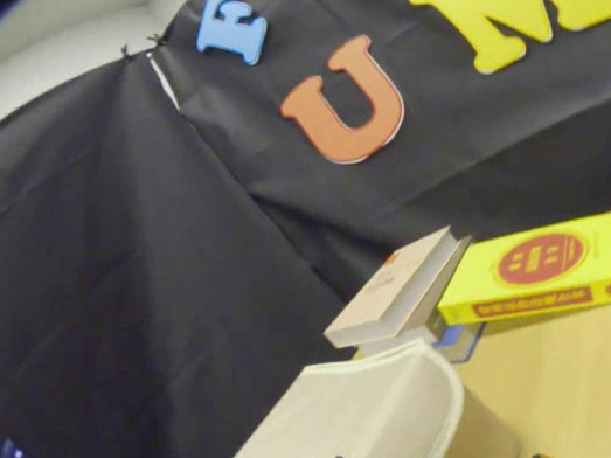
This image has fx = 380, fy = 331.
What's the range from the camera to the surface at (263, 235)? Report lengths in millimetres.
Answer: 1190
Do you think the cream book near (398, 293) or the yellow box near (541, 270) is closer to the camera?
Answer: yellow box
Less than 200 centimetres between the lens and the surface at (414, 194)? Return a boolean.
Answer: True
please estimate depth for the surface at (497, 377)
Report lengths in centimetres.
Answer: 34.9
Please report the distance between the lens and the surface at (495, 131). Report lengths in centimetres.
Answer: 69.1
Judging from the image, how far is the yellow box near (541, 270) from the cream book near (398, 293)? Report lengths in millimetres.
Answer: 215
